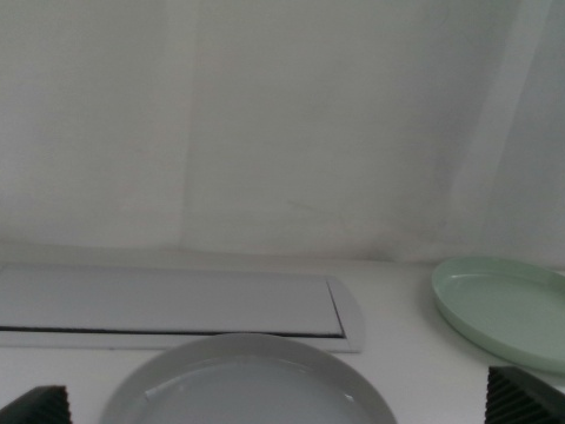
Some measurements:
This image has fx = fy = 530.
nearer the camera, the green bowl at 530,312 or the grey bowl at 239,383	The grey bowl.
